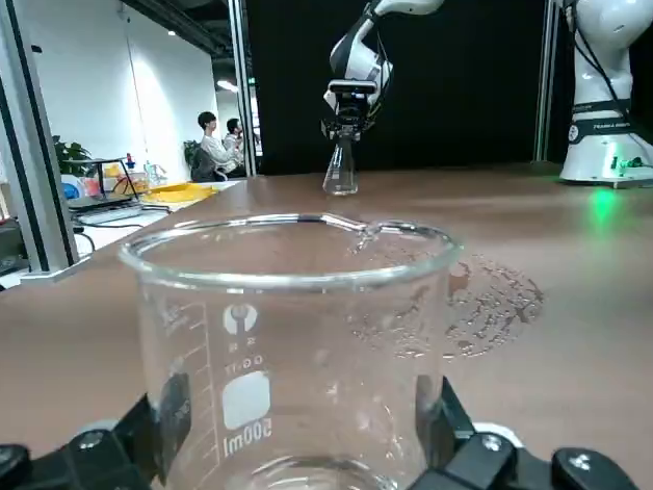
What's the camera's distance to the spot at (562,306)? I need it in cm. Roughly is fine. 33 cm
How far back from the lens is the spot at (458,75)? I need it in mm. 1536 mm
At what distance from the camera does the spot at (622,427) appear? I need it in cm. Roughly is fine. 20 cm
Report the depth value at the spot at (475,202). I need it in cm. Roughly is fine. 81 cm
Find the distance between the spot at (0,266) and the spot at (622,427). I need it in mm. 671 mm
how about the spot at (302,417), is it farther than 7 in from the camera no
